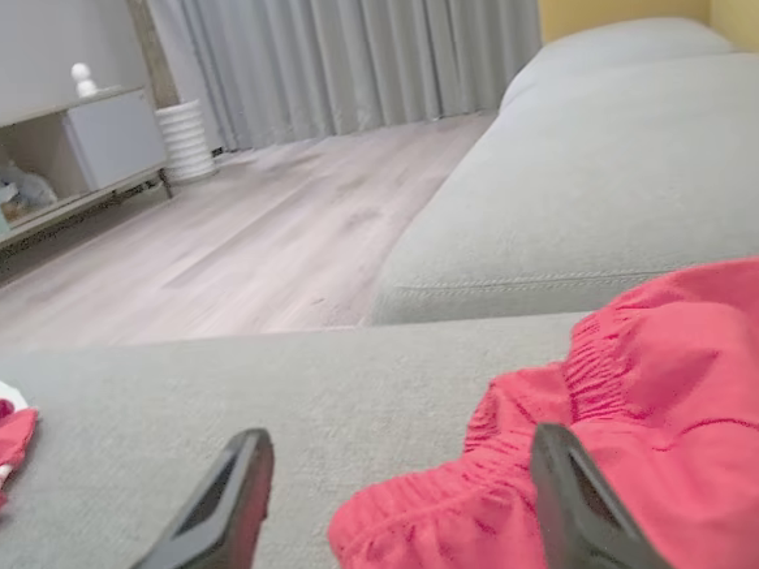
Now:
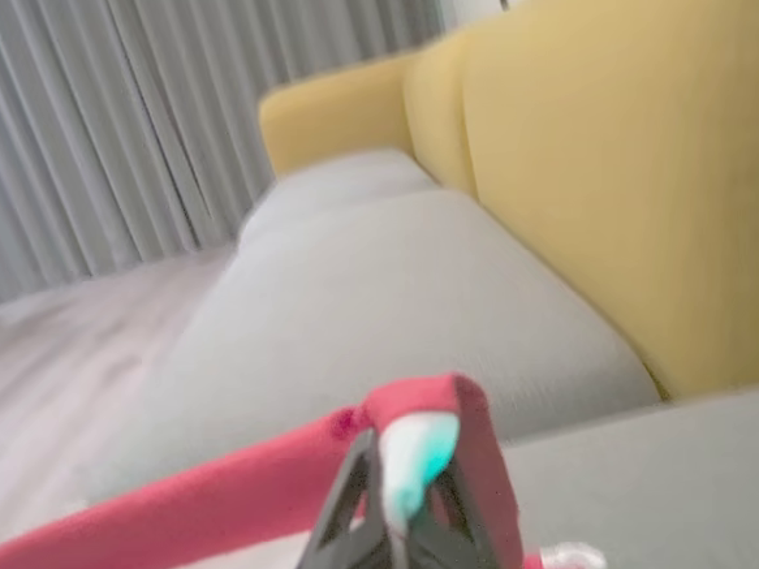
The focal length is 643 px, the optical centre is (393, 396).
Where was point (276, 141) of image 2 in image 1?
[552, 2]
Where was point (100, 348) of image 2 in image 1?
[341, 199]
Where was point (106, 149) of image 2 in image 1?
[371, 1]
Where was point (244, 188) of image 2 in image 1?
[500, 57]
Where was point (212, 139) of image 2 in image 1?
[478, 0]
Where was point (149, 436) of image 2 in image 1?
[441, 240]
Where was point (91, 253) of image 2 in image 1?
[339, 111]
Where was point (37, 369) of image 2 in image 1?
[282, 210]
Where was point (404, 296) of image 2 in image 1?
[736, 140]
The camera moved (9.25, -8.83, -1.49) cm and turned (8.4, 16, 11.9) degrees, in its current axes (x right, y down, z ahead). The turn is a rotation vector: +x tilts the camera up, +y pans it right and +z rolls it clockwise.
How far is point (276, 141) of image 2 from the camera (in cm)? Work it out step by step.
Same point in image 1: (552, 2)
Lens distortion: small
Without the rotation = (552, 2) rotated by (-8.4, -16, -11.9) degrees = (298, 121)
Parallax in x = 298 - 276 = 22 px
Pixels from centre = 298 - 393 = -95 px
Depth = (focal length * move right - pixels from centre * move ahead) / parallax = (643 * 9.25 - (-95) * (-1.49)) / 22 = (5947.75 - 141.55) / 22 = 5806.2 / 22 = 263.9 cm
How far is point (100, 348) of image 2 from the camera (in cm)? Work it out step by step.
Same point in image 1: (341, 199)
Lens distortion: small
Without the rotation = (341, 199) rotated by (-8.4, -16, -11.9) degrees = (125, 323)
Parallax in x = 125 - 100 = 25 px
Pixels from centre = 125 - 393 = -268 px
Depth = (focal length * move right - pixels from centre * move ahead) / parallax = (643 * 9.25 - (-268) * (-1.49)) / 25 = (5947.75 - 399.32) / 25 = 5548.43 / 25 = 221.9 cm
